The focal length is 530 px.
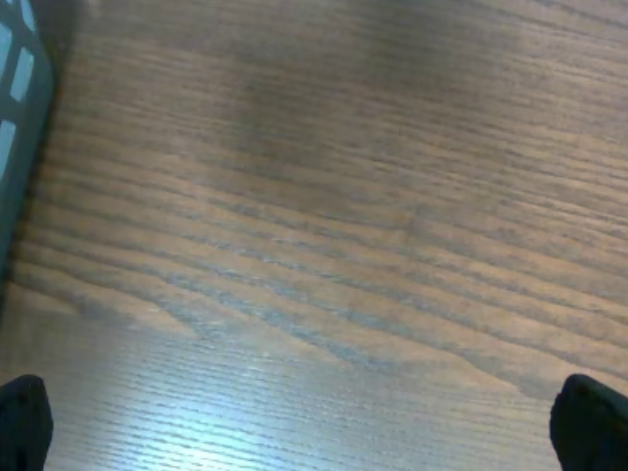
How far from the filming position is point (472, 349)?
0.262 meters

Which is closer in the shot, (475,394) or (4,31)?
(4,31)

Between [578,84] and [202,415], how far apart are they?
0.834 feet

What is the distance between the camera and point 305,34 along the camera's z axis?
0.269 m

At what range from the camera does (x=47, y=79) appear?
245 millimetres

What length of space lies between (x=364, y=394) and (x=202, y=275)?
0.098 metres

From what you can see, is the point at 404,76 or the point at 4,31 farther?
the point at 404,76

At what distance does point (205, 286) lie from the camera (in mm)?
258

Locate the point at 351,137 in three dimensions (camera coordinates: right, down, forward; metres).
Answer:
(0.019, -0.050, 0.266)

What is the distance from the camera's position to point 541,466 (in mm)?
259

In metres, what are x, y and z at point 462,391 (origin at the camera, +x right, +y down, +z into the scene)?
(0.072, 0.076, 0.260)

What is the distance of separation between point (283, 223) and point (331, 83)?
0.077 metres

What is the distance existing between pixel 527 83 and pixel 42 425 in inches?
10.42

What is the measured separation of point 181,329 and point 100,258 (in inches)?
2.10

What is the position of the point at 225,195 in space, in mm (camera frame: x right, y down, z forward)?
(-45, -20, 262)

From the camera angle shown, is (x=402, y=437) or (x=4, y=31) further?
(x=402, y=437)

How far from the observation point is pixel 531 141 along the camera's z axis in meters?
0.270

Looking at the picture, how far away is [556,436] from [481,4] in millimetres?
242

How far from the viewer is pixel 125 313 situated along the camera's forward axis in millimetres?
256

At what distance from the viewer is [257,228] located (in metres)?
0.261

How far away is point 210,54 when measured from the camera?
0.267m
